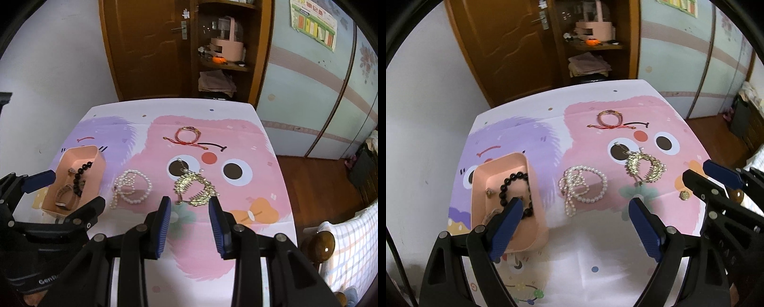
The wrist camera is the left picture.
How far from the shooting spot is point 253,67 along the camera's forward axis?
604 mm

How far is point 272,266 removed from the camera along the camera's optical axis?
51 mm

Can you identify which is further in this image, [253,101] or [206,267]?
[253,101]

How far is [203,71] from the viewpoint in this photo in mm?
1183

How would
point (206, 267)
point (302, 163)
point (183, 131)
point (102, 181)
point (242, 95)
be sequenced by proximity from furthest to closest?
point (302, 163) > point (242, 95) > point (183, 131) > point (102, 181) > point (206, 267)

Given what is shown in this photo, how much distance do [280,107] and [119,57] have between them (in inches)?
59.60

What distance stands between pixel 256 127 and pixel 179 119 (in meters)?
0.226

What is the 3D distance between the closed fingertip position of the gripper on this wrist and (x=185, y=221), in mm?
116

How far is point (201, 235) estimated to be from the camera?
0.212 meters

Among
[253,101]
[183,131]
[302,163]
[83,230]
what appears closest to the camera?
[83,230]

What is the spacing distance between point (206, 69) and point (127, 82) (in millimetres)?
836

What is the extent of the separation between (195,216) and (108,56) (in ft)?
5.344

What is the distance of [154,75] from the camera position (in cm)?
124.4

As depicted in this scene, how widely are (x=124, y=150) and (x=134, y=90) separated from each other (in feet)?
4.478

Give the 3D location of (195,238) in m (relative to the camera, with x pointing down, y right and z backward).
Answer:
(0.121, 0.010, -0.208)

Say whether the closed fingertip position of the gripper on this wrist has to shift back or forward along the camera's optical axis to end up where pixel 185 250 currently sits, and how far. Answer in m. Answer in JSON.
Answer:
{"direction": "forward", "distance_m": 0.067}

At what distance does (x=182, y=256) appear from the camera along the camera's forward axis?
19.0cm

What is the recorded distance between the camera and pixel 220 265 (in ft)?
0.583

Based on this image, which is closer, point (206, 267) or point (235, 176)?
point (206, 267)

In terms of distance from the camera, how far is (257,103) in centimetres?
78.7

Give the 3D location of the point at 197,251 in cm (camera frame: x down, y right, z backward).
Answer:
(13.8, 1.2, -19.5)

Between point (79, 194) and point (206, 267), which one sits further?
point (79, 194)

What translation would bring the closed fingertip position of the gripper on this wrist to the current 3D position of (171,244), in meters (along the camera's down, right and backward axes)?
(0.093, -0.029, -0.072)

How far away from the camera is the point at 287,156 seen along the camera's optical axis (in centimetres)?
118.4

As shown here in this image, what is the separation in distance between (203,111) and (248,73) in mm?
563

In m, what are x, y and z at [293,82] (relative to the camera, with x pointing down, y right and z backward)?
(-0.495, 0.637, -0.615)

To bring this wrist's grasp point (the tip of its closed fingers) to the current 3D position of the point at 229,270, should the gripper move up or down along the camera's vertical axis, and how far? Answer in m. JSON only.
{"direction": "down", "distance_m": 0.130}
